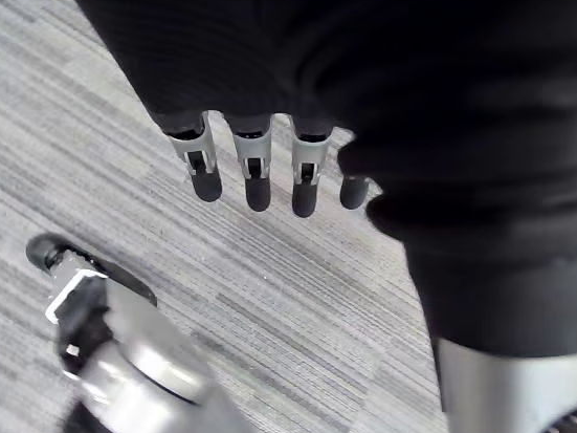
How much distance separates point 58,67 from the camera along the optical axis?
0.562 meters

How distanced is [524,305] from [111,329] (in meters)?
0.267

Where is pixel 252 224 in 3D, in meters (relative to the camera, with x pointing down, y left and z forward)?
(0.017, 0.064, 0.563)

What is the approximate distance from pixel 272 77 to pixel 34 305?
0.582 meters

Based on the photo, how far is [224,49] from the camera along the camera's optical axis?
2.83 inches

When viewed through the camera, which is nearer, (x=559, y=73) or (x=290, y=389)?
(x=559, y=73)

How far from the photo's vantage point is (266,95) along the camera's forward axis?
87 millimetres

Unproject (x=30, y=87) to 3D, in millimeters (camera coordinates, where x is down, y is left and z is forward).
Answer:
(-219, 440, 547)

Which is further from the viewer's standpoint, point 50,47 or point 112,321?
point 50,47

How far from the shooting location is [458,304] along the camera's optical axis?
6.8 centimetres

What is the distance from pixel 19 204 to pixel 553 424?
662 millimetres

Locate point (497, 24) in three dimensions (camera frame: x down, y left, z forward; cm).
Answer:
(-2.7, -3.0, 4.7)

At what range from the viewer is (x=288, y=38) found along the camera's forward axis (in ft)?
0.208

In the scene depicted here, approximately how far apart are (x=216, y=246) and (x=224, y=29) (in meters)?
0.498

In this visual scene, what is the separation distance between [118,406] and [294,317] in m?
0.355

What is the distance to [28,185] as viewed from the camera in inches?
20.23

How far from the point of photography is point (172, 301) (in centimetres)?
51.0

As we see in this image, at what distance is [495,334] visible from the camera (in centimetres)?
6.5

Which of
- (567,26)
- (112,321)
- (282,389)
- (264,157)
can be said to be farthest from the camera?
(282,389)

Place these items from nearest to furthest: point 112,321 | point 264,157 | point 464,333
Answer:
point 464,333 → point 264,157 → point 112,321

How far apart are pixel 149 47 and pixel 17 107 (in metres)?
0.643

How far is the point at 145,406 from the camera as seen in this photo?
0.699 ft
